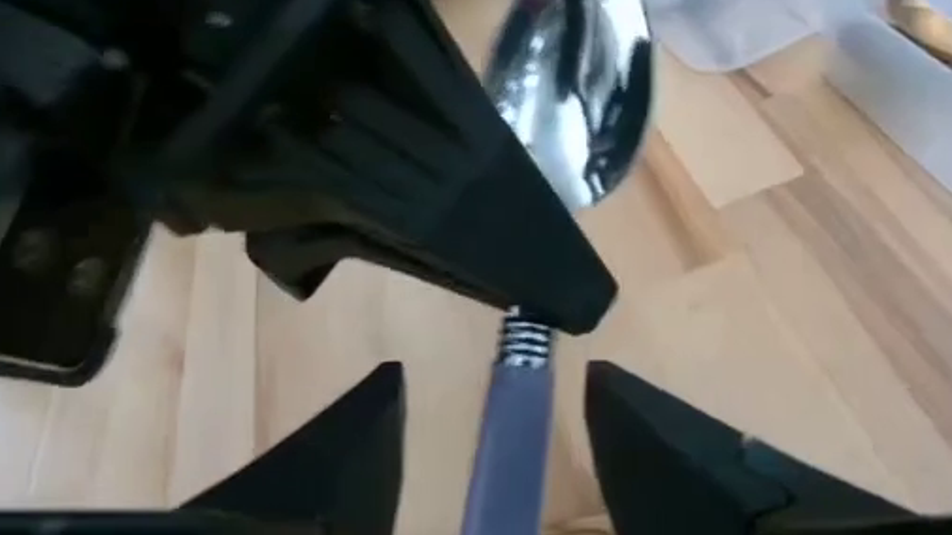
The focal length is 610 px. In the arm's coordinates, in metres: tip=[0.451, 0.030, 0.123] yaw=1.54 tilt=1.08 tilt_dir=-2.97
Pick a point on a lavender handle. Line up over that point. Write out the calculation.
Lavender handle: at (506, 445)
Going straight down, the gripper lands at: (517, 398)
Error right in the picture: about -0.003 m
Error up in the picture: about -0.008 m
Picture right, in the arm's axes = (cos(yaw), sin(yaw)) = (cos(1.54), sin(1.54)) = (0.031, 1.000)
Picture up, in the arm's axes = (-sin(yaw), cos(yaw)) = (-1.000, 0.031)
Move = error right * picture right + error up * picture up = -0.003 * (0.031, 1.000) + (-0.008) * (-1.000, 0.031) = (0.008, -0.003) m
New position = tip + move = (0.451, 0.030) + (0.008, -0.003) = (0.459, 0.027) m
Distance to move = sqrt(0.008^2 + (-0.003)^2) = 0.009 m
Lined up before the move (within 0.02 m)? 0.009 < 0.02, so yes
